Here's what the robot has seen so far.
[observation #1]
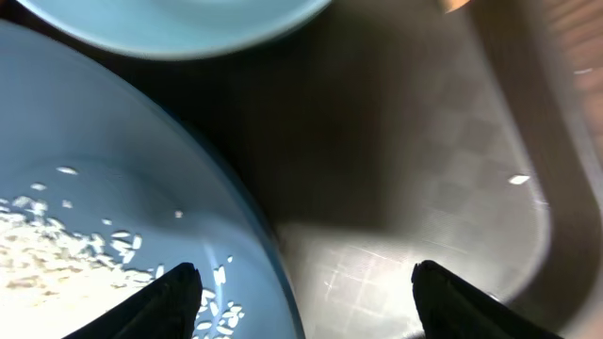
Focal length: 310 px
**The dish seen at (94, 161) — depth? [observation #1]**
12.0 cm

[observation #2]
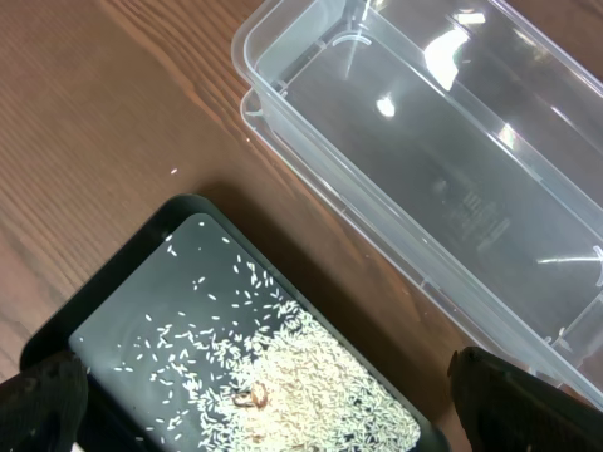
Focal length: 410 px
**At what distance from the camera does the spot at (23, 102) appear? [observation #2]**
32.7 cm

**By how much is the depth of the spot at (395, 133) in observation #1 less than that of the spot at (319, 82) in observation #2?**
22.4 cm

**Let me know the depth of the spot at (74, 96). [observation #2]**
33.0 cm

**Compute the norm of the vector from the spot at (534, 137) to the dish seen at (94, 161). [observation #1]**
16.8 cm

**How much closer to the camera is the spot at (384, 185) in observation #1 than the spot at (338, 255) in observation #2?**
21.0 cm

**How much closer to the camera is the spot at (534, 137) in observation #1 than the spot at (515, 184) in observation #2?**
23.0 cm

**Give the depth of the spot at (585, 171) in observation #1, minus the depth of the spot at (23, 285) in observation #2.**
-20.5 cm

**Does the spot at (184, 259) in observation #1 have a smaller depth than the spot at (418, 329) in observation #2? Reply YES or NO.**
YES

